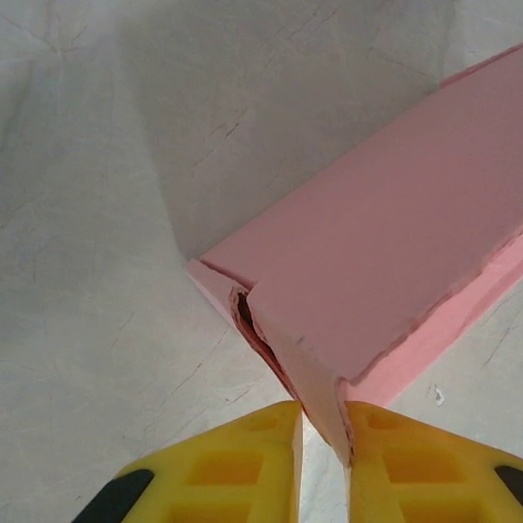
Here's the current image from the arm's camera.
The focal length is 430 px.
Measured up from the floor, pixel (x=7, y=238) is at 0.000 meters.
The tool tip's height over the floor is 0.102 meters.
